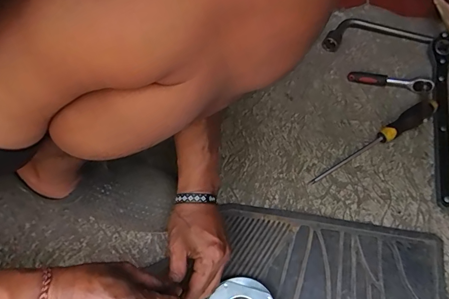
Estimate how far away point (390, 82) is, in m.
0.648
